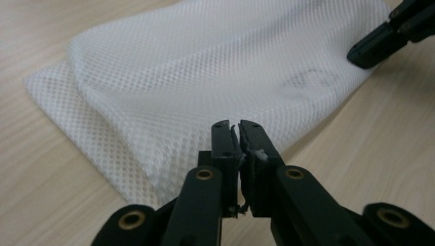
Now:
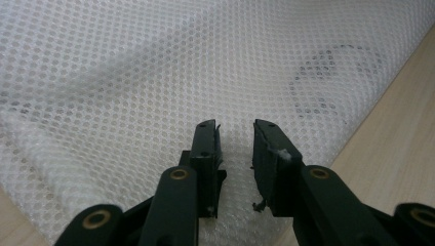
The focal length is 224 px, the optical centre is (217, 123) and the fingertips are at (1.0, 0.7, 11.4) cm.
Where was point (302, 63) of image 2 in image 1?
[284, 80]
